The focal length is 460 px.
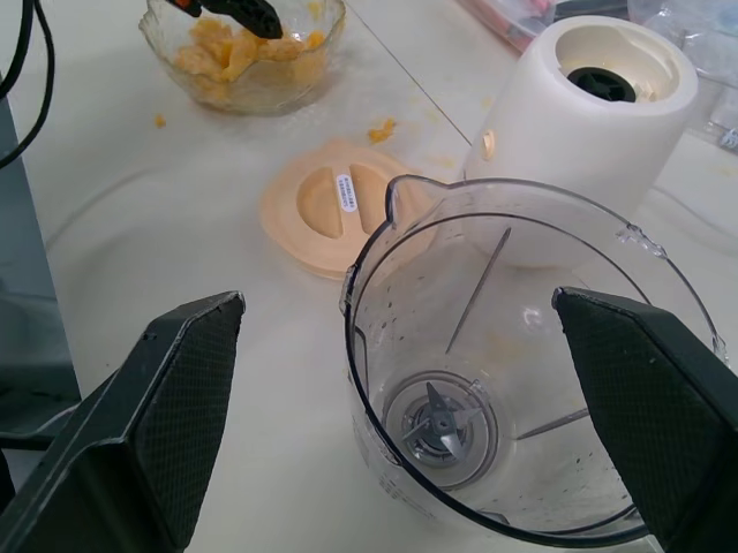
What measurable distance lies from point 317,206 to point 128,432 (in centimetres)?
30.2

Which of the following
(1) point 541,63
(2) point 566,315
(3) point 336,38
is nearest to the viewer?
(2) point 566,315

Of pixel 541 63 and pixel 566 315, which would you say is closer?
pixel 566 315

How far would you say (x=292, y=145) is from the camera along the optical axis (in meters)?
0.40

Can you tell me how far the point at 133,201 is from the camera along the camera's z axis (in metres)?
0.36

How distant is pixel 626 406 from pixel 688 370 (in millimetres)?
16

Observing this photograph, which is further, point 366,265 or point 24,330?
point 24,330

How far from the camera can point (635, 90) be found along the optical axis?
289 mm

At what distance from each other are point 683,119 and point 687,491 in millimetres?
276

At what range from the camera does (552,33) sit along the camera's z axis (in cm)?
28.7

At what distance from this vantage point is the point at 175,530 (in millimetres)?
65

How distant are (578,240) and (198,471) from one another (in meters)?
0.16

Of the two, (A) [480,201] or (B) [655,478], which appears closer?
(B) [655,478]

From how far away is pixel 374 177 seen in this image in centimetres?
36.3

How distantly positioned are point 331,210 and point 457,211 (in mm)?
179

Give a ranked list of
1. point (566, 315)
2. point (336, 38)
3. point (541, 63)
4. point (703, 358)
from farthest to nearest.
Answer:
point (336, 38) > point (541, 63) > point (566, 315) > point (703, 358)

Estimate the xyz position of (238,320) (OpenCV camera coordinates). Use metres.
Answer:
(-0.027, 0.010, 0.100)

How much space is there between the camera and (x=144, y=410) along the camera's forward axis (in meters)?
0.06

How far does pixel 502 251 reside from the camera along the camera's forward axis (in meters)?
0.20

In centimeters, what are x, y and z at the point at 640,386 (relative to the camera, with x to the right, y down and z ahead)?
(4.4, 1.8, 7.2)

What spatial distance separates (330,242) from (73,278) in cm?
18.8

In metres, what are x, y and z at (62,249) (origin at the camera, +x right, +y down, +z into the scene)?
(-0.225, -0.018, 0.339)

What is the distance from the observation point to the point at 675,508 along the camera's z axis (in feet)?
0.21
